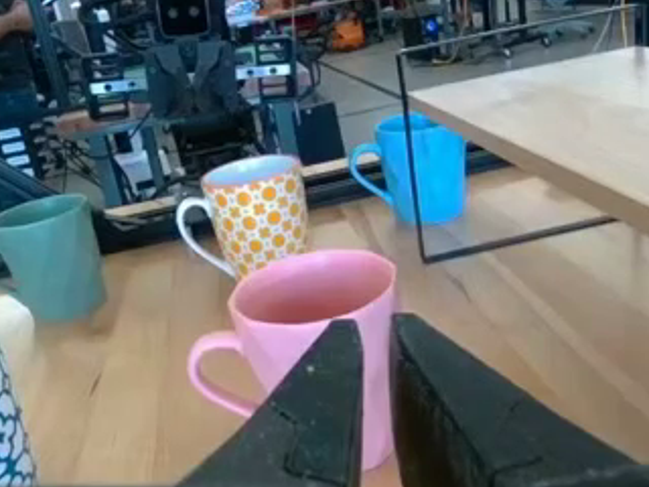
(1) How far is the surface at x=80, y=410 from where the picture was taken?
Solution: That's 44 cm.
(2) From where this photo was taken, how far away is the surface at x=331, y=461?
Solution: I'd say 6 cm.
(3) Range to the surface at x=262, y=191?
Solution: 53 cm or so.
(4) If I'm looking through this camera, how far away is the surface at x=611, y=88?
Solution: Depth: 40 cm.
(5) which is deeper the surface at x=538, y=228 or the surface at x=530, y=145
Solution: Probably the surface at x=538, y=228.
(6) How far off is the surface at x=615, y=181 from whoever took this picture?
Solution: About 26 cm.
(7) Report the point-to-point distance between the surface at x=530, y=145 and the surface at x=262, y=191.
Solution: approx 25 cm
